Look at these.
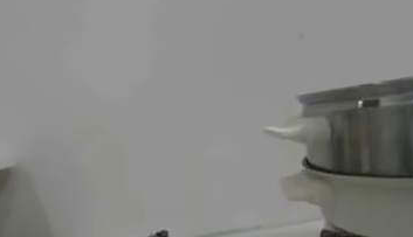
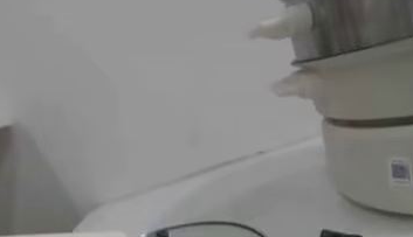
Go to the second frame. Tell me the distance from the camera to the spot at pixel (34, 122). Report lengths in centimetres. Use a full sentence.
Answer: Relative to the camera, the spot at pixel (34, 122) sits at a depth of 72.1 cm.
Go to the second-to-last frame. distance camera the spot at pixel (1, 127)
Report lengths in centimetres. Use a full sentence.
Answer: From the lens, the spot at pixel (1, 127) is about 71.3 cm away.
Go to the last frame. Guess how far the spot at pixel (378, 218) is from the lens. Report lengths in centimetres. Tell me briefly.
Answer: The depth of the spot at pixel (378, 218) is 32.9 cm.
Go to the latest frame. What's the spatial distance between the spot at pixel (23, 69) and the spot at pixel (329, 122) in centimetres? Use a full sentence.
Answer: The spot at pixel (329, 122) lies at a distance from the spot at pixel (23, 69) of about 56.5 cm.
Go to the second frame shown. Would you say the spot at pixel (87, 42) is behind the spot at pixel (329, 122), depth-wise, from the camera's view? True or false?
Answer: true
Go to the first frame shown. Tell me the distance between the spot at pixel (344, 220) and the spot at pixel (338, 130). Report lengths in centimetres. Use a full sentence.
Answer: The actual distance between the spot at pixel (344, 220) and the spot at pixel (338, 130) is close to 8.3 cm.
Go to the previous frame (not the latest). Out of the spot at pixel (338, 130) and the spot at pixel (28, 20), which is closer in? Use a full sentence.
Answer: Weighing the spot at pixel (338, 130) against the spot at pixel (28, 20) for camera distance, the nearer is the spot at pixel (338, 130).
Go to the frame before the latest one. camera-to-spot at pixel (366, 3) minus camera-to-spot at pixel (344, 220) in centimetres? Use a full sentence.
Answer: The spot at pixel (366, 3) is more remote from the camera than the spot at pixel (344, 220) by 32.9 cm.
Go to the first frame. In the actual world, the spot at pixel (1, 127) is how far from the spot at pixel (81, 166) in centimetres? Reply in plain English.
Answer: Straight-line distance, the spot at pixel (1, 127) to the spot at pixel (81, 166): 16.0 cm.
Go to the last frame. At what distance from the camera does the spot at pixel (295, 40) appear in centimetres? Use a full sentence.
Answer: From where the picture was taken, the spot at pixel (295, 40) is about 35.7 cm away.
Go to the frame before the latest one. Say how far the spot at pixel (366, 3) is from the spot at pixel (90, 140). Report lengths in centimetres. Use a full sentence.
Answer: As the crow flies, the spot at pixel (366, 3) to the spot at pixel (90, 140) is 53.6 cm.
